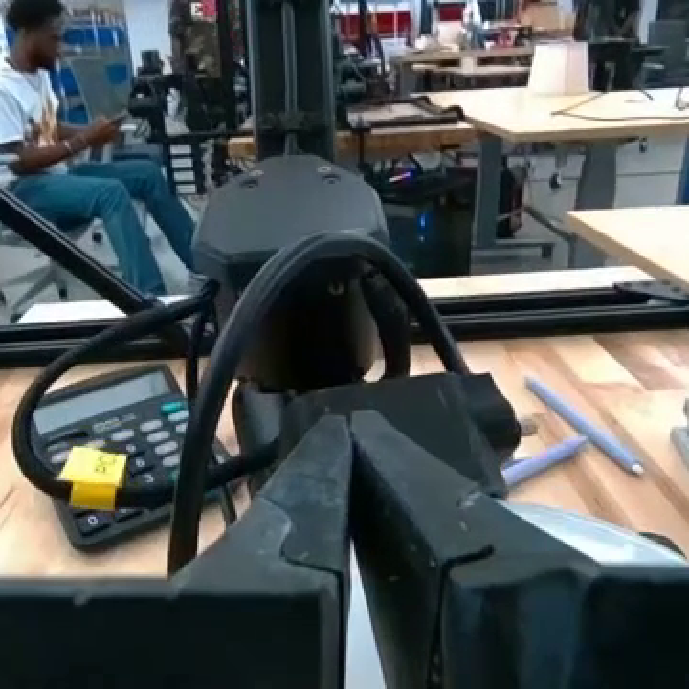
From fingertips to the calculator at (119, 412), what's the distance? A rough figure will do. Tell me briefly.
I estimate 381 millimetres.
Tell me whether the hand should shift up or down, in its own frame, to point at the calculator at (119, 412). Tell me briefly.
Move down.
